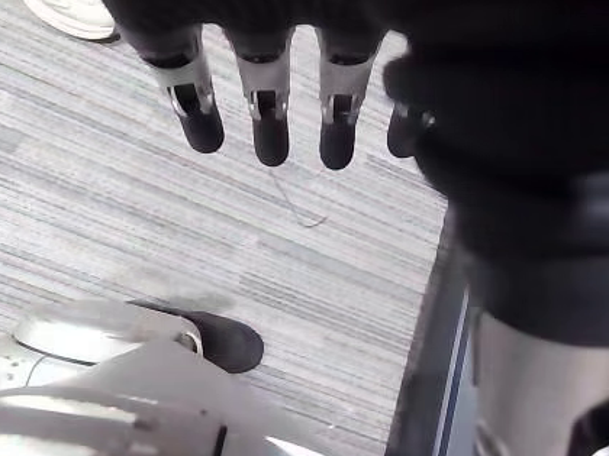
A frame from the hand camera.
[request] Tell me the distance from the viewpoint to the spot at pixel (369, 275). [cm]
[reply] 61.4 centimetres
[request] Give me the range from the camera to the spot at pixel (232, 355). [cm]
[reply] 54.4 centimetres
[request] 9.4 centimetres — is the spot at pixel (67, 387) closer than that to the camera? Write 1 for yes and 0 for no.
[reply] 0
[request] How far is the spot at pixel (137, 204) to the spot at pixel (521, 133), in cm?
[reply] 56.4 centimetres
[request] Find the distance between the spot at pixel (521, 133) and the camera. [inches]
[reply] 2.2 inches
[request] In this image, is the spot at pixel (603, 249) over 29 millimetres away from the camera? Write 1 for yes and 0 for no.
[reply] 1
